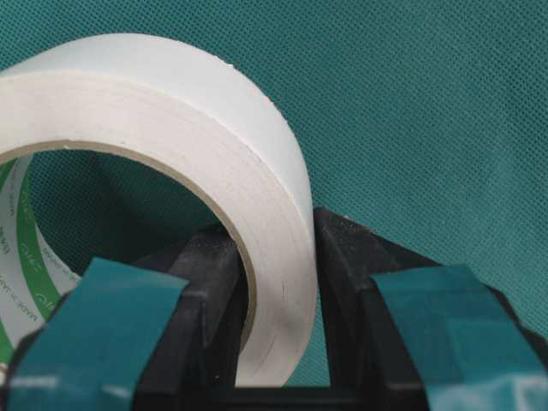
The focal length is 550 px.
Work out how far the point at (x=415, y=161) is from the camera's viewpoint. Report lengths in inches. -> It's roughly 6.5 in from the lens.
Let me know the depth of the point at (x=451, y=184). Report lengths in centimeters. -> I'd estimate 16.6 cm.
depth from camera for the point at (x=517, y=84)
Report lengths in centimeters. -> Maybe 15.6 cm.
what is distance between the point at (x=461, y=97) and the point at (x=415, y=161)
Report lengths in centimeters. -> About 2.3 cm, straight-line.
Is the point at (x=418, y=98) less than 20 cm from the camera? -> Yes
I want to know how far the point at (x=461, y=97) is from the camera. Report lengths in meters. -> About 0.159 m.
